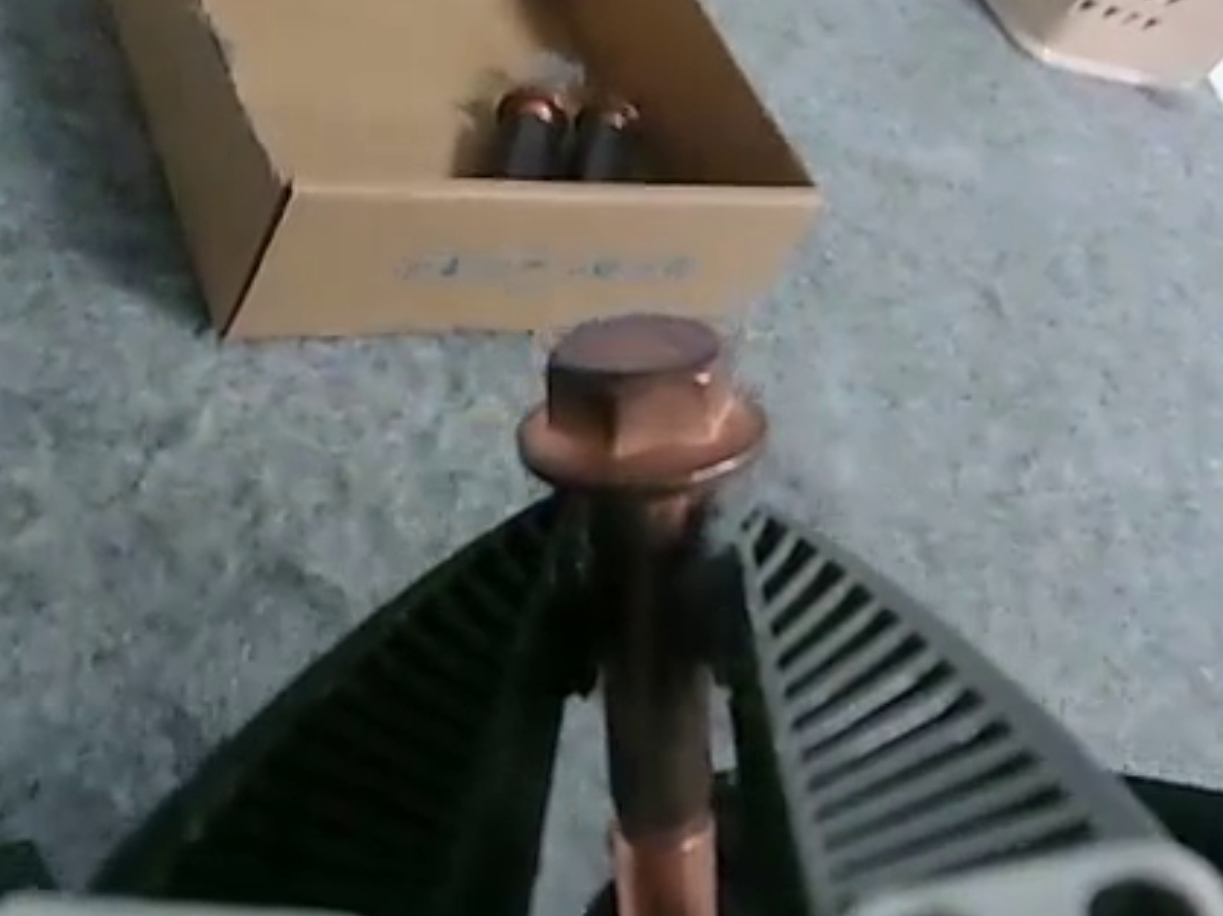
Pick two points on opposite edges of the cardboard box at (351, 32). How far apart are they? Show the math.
Actual size ≈ 16.3 cm
Opposite edges: (122, 40), (711, 21)
Size in pixels = sqrt((711 - 122)^2 + (40 - 21)^2) = 589 px
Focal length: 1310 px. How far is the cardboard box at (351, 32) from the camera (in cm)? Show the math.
Depth = focal length * actual size / size in pixels = 1310 * 16.3 / 589 = 36.3 cm
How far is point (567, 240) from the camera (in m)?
0.304
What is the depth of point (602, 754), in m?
0.264
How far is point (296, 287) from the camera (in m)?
0.277
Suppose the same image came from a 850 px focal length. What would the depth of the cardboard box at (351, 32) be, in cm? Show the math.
Depth = focal length * actual size / size in pixels = 850 * 16.3 / 589 = 23.5 cm
